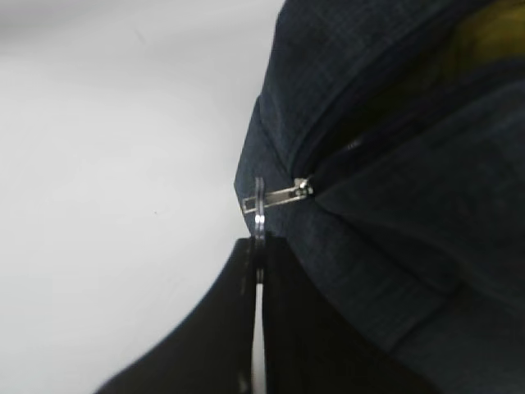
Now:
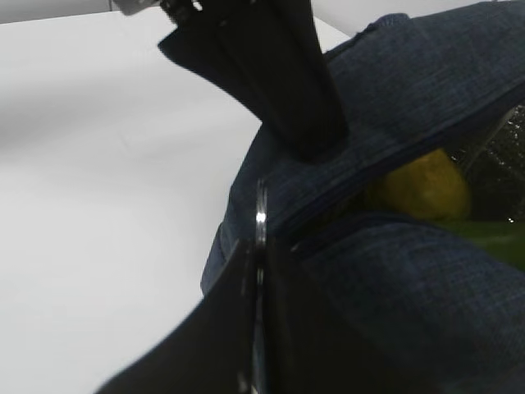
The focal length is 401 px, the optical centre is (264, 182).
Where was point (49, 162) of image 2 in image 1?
[53, 59]
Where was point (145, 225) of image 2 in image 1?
[164, 128]
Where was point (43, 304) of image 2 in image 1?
[51, 211]
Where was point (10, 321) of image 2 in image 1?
[14, 229]
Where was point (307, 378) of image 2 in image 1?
on the gripper
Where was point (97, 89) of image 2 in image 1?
out of view
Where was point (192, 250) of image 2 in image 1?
[219, 156]
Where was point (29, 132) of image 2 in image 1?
[31, 28]
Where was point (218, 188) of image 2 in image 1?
[247, 88]
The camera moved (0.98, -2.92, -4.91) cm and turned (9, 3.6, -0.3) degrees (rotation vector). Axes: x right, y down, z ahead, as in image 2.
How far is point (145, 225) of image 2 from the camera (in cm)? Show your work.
In image 1: (164, 128)
Lens distortion: small
With the camera's turn undone = (164, 128) rotated by (-9, -3.6, 0.3) degrees = (138, 190)
Disparity in y = 190 − 225 = -35 px
Pixels from centre = 190 − 182 = 8 px
Depth = (focal length × move down − pixels from centre × move ahead) ÷ disparity = (401 × (-2.92) − 8 × (-4.91)) ÷ (-35) = (-1170.92 − (-39.28)) ÷ (-35) = -1131.64 ÷ (-35) = 32.3 cm
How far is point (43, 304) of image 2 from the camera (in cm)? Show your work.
In image 1: (51, 211)
Lens distortion: small
With the camera's turn undone = (51, 211) rotated by (-9, -3.6, 0.3) degrees = (11, 277)
Disparity in x = 11 − 43 = -32 px
Pixels from centre = 11 − 264 = -253 px
Depth = (focal length × move right − pixels from centre × move ahead) ÷ disparity = (401 × 0.98 − (-253) × (-4.91)) ÷ (-32) = (392.98 − 1242.23) ÷ (-32) = -849.25 ÷ (-32) = 26.5 cm
